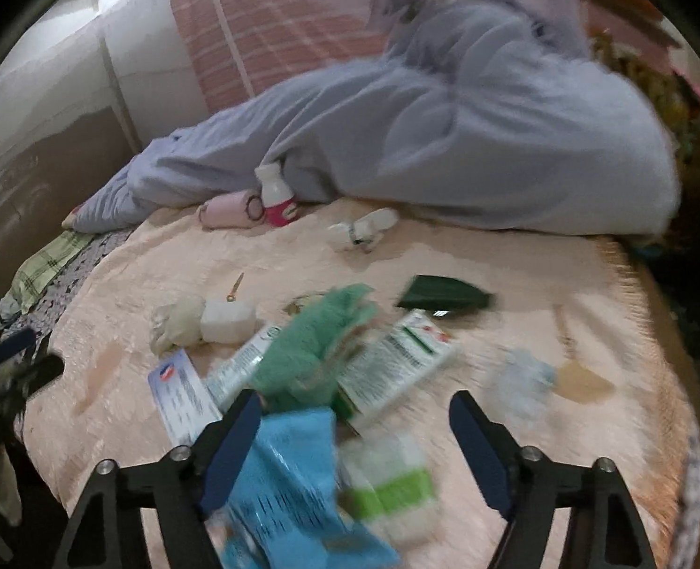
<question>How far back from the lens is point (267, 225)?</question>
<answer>Roughly 45.4 cm.</answer>
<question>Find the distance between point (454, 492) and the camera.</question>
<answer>Roughly 14.0 cm.</answer>
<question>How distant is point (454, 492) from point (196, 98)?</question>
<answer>Roughly 198.1 cm.</answer>
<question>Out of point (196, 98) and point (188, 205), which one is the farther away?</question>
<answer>Point (196, 98).</answer>
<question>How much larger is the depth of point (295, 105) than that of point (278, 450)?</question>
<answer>Roughly 21.7 cm.</answer>
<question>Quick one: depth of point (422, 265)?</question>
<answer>Roughly 31.0 cm.</answer>
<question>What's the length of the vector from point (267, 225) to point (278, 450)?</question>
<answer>Roughly 38.0 cm.</answer>
